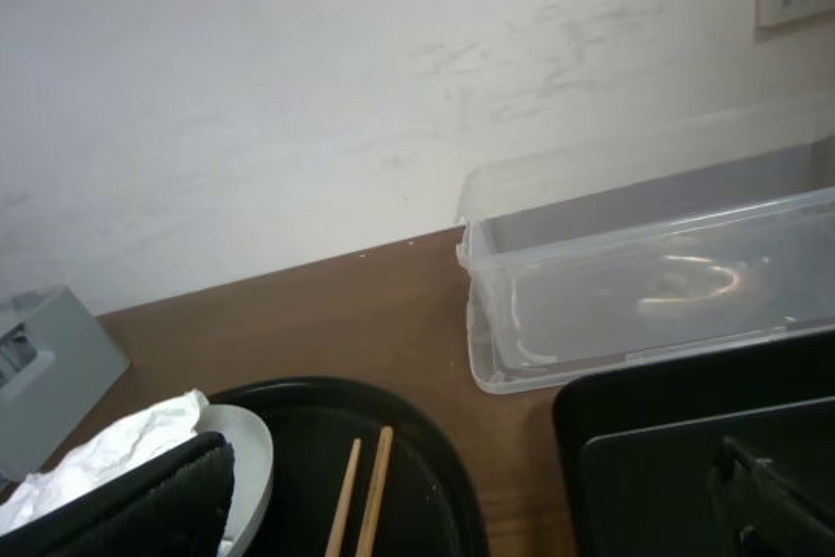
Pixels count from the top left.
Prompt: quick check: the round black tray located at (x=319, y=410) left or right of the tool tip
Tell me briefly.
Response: For the round black tray located at (x=319, y=410), it's left.

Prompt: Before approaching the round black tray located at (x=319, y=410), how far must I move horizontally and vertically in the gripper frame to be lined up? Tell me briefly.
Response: You'd move 4.5in to the left and 7.1in down.

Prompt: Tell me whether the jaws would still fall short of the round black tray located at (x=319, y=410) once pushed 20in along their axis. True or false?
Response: false

